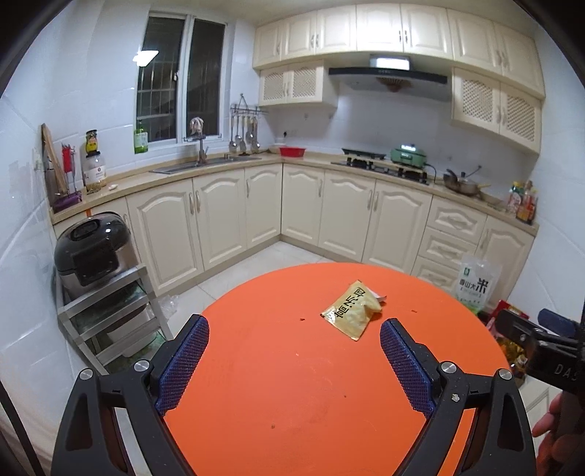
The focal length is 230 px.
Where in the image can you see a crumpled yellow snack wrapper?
(352,310)

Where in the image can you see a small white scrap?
[376,296]

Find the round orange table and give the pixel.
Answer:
(293,385)

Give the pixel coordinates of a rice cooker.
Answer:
(91, 247)

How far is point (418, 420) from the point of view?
121 millimetres
